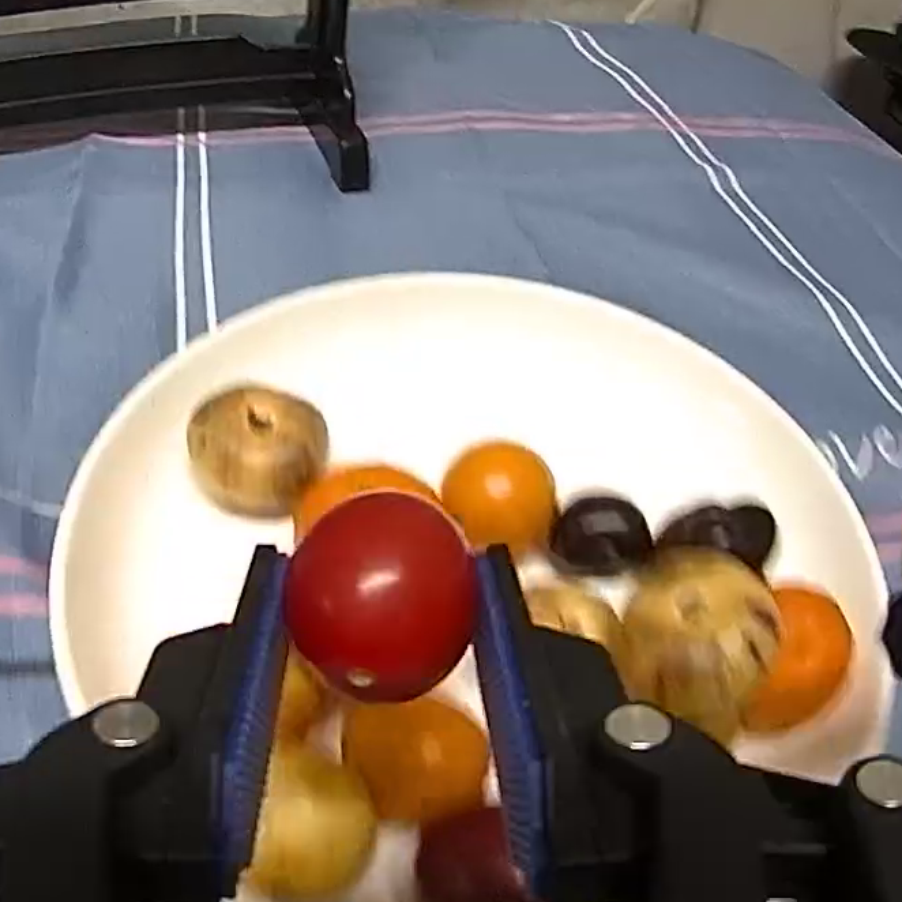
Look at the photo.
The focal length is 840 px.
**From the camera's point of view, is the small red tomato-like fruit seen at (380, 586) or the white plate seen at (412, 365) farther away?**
The white plate

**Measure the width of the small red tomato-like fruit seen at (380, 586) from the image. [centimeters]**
2.5 centimetres

